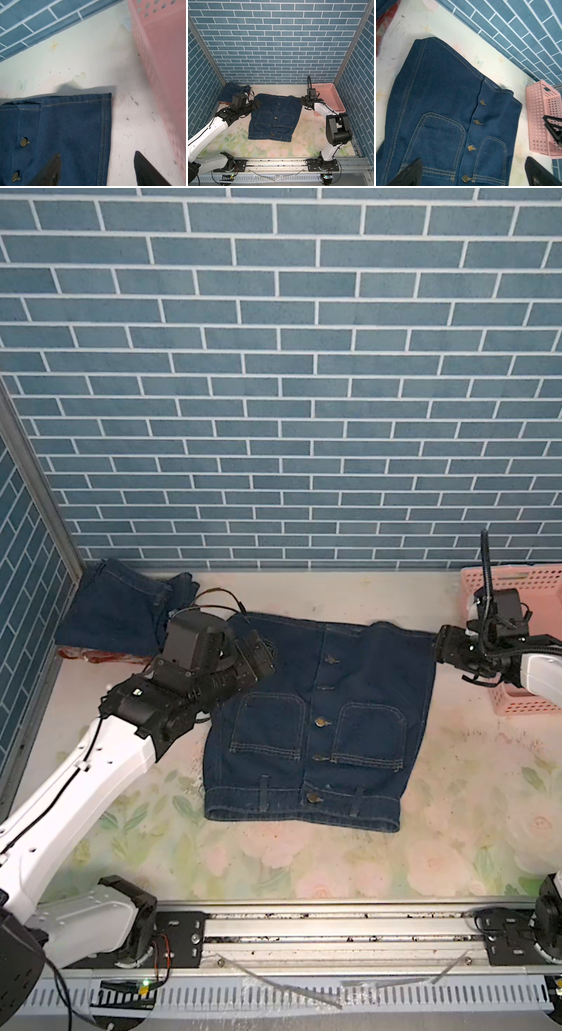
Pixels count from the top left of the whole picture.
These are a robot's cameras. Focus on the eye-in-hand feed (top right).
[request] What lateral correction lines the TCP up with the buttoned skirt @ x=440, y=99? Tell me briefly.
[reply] Best guess: 8.4 cm to the left.
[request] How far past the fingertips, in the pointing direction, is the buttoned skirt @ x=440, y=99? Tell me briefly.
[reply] Close to 19.3 cm.
